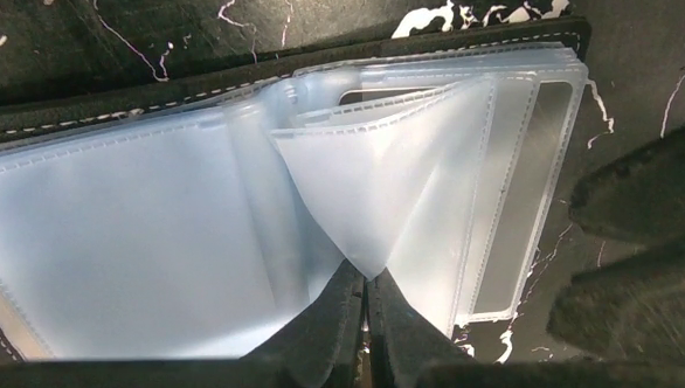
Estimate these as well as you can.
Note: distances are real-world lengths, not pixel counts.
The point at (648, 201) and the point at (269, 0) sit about 9.7 centimeters from each other.
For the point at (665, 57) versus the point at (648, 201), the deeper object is the point at (665, 57).
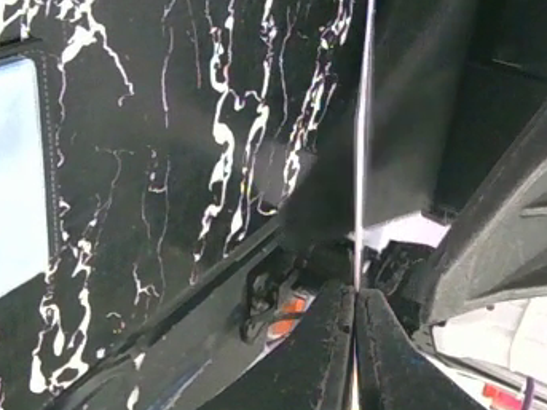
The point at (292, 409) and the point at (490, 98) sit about 15.6 centimeters from each other.
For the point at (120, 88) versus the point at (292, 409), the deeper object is the point at (120, 88).
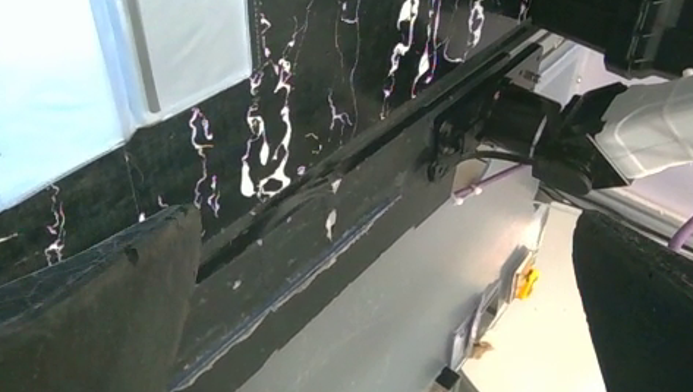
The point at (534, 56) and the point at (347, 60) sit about 32.2 centimeters from each other.
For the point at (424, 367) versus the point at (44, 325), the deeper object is the point at (424, 367).
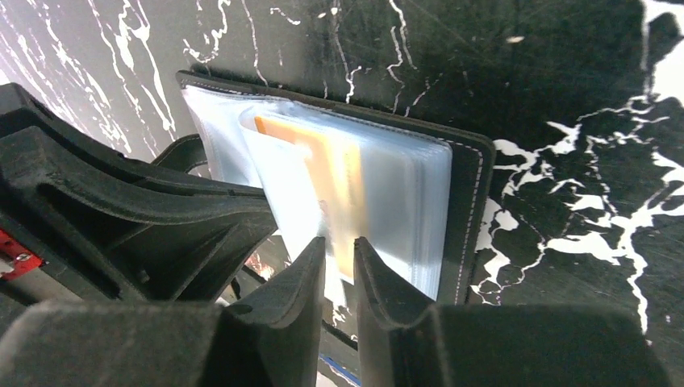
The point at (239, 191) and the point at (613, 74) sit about 14.3 centimeters from each other.
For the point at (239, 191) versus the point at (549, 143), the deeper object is the point at (239, 191).
